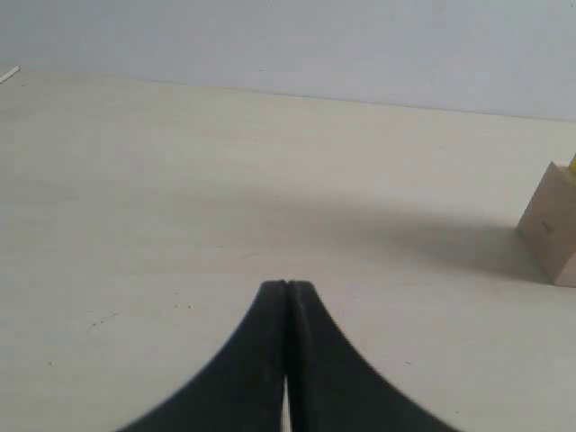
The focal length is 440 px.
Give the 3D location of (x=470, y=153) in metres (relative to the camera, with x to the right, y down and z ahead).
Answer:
(0.233, -0.054, 0.566)

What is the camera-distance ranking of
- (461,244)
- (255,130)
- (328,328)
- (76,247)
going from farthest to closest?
1. (255,130)
2. (461,244)
3. (76,247)
4. (328,328)

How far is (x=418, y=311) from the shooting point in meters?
0.35

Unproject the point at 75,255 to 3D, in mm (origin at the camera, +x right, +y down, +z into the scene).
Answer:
(-172, 48, 364)

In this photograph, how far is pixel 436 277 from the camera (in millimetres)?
381

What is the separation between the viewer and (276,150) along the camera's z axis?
0.53 metres

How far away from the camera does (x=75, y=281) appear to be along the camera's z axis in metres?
0.34

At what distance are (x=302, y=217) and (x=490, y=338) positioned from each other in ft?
0.62

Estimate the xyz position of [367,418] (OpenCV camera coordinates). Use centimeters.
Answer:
(1.1, 3.0, 6.1)

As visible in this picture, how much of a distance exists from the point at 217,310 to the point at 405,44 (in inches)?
18.31

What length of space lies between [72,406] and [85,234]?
0.16m

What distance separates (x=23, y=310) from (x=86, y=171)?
0.586 feet

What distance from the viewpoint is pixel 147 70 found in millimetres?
655

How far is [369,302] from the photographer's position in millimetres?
352

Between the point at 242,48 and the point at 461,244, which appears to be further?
the point at 242,48

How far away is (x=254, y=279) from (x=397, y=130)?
0.34 meters

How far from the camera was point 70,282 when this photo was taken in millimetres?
341

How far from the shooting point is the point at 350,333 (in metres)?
0.33

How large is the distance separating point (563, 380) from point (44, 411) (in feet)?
1.11

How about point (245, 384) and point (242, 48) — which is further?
point (242, 48)

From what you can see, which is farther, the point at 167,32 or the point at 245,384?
the point at 167,32

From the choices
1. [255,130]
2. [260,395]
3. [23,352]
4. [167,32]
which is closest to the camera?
[260,395]

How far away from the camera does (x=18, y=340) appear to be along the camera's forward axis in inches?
11.71
